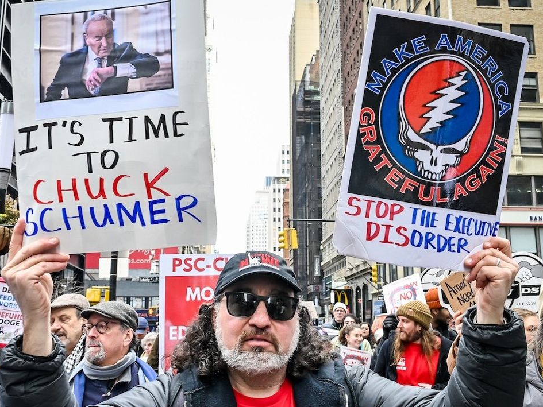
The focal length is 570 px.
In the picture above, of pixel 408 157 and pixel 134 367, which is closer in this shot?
pixel 408 157

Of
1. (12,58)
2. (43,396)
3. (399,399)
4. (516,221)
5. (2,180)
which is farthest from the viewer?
(516,221)

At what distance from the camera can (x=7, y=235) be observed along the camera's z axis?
24.8ft

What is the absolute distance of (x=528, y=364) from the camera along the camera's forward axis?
3.40 meters

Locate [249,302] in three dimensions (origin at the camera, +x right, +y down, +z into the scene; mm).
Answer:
(-102, 459, 2629)

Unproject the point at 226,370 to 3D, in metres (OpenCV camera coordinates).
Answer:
(-0.21, 0.78, 2.62)

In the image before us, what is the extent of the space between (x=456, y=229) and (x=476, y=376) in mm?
957

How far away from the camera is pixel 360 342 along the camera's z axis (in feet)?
33.6

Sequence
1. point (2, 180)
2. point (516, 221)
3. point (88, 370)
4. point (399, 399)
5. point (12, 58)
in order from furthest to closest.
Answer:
1. point (516, 221)
2. point (2, 180)
3. point (88, 370)
4. point (12, 58)
5. point (399, 399)

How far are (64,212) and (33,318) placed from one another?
2.41ft

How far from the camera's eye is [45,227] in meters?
2.70

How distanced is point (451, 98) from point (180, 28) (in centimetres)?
155

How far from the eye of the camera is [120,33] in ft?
10.1

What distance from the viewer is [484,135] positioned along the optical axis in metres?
3.16

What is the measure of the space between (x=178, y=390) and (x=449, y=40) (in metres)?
2.31

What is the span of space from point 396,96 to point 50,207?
6.22 ft

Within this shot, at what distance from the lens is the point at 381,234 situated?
2.99 m

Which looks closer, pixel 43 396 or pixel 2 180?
pixel 43 396

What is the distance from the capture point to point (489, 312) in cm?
231

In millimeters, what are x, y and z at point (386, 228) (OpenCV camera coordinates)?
(603, 132, 2988)

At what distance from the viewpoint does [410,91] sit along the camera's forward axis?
3.13 m

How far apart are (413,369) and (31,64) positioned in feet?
18.0

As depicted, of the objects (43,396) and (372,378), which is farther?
(372,378)
